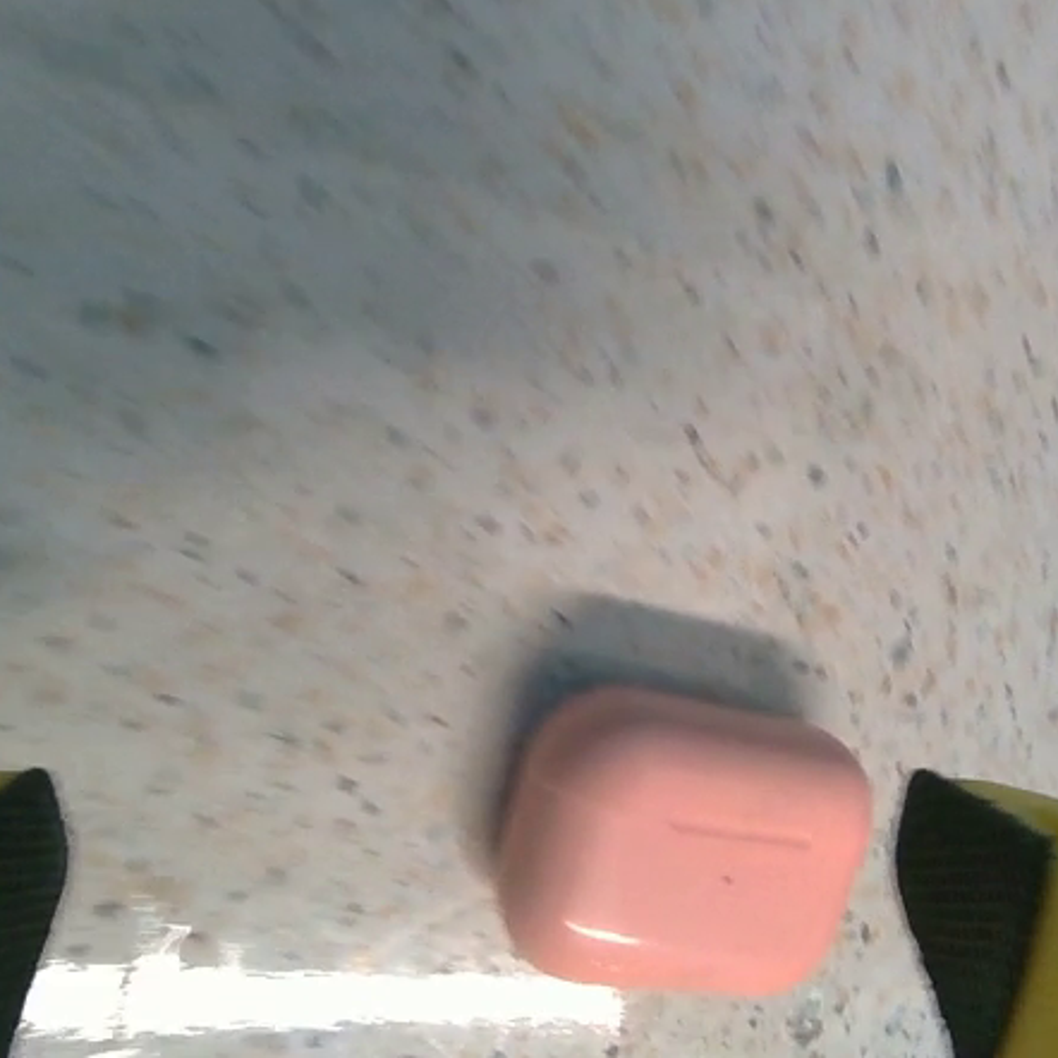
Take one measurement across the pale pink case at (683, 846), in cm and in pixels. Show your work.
Real size ≈ 4.3 cm
Opposite edges: (658, 988), (709, 705)
Size in the image = sqrt((709 - 658)^2 + (988 - 705)^2) = 288 px
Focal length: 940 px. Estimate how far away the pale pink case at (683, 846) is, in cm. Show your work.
Depth = focal length * real size / size in the image = 940 * 4.3 / 288 = 14.0 cm
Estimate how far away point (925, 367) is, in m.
0.16
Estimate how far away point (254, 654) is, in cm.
13.1
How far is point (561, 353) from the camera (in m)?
0.14
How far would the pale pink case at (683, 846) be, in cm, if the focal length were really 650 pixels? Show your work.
Depth = focal length * real size / size in the image = 650 * 4.3 / 288 = 9.7 cm
